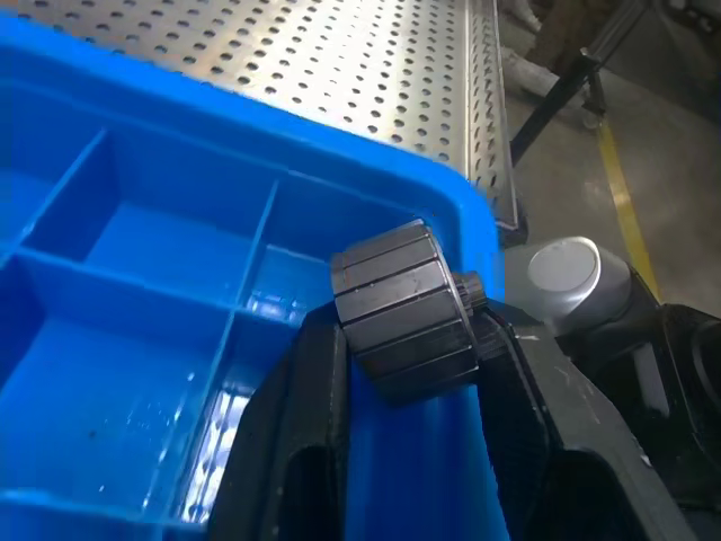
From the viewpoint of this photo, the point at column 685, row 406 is 9.3 inches away.
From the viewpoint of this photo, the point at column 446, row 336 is 3.2 inches away.
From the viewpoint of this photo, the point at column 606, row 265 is 13.4 inches away.
